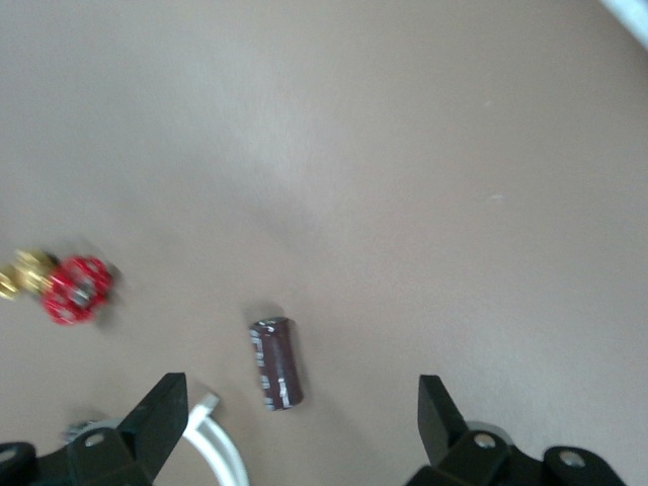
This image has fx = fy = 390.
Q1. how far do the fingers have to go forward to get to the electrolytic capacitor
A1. About 110 millimeters

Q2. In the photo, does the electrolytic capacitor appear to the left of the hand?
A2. Yes

